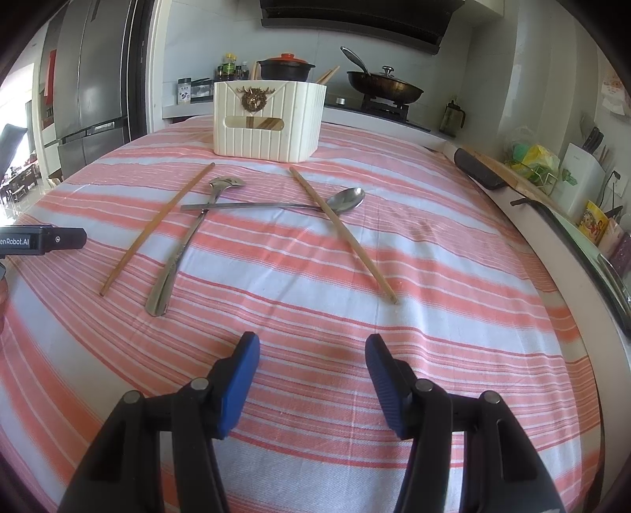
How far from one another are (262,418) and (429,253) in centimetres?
18.9

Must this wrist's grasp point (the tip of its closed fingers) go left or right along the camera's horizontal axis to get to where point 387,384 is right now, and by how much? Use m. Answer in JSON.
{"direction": "right", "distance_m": 0.028}

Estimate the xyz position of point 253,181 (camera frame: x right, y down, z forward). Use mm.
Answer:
(-67, -106, 263)

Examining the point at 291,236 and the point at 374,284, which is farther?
the point at 291,236

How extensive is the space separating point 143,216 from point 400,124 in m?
0.763

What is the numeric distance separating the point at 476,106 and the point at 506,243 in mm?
928

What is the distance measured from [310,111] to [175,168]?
20.8cm

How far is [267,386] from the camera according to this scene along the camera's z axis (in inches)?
4.19

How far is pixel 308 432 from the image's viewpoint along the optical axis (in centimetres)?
9.1

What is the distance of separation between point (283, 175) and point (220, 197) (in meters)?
0.092

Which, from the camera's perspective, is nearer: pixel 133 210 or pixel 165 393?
pixel 165 393

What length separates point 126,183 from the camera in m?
0.249

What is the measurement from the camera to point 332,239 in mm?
200

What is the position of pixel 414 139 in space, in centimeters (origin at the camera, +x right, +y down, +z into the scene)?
(32.3, -41.7, 62.3)

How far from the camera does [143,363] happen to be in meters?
0.099

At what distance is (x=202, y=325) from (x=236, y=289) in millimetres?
33

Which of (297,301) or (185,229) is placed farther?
(185,229)

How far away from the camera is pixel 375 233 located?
0.706ft

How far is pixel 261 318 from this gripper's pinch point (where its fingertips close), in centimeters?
3.2

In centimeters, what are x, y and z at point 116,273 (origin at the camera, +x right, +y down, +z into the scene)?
(-14.6, 0.0, 13.8)

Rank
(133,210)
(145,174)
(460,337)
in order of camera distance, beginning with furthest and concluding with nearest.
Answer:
(145,174)
(133,210)
(460,337)

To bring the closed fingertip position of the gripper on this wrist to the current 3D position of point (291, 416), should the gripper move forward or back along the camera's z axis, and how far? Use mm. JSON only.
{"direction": "back", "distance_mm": 33}

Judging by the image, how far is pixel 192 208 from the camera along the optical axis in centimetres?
20.6

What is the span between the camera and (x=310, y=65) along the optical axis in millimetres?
734

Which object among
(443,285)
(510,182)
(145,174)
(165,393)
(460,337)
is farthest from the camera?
(510,182)

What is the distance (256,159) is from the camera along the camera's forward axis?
0.331m

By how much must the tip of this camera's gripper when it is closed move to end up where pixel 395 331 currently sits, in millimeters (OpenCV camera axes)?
(50, -1, 9)
